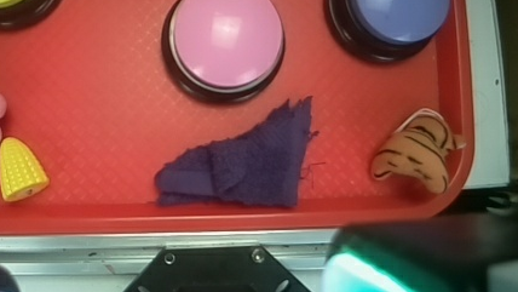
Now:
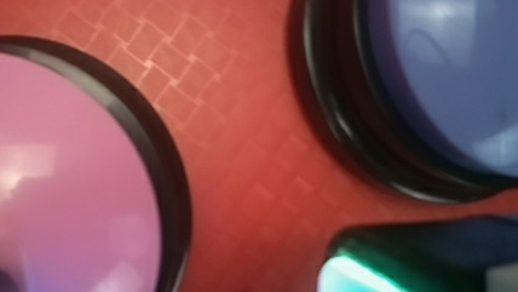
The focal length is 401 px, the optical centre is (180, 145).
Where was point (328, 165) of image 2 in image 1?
[343, 49]
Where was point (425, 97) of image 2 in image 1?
[372, 16]
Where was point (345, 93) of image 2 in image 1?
[349, 18]
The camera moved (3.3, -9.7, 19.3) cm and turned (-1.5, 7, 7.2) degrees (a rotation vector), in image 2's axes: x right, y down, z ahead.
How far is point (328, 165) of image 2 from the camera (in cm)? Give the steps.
Match in image 1: (343, 49)
Lens distortion: small
Corrected for the turn = (343, 49) rotated by (1.5, -7, -7.2) degrees = (276, 26)
Disparity in y = 26 - 165 = -139 px
Pixels from centre = 26 - 145 = -119 px
Depth = (focal length · move down - pixels from centre · move ahead) / disparity = (401 · (-9.7) - (-119) · 19.3) / (-139) = (-3889.7 - (-2296.7)) / (-139) = -1593 / (-139) = 11.5 cm
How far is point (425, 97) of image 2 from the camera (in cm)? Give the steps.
Match in image 1: (372, 16)
Lens distortion: too large to triangulate
Depth by eye ≈ 8.2 cm
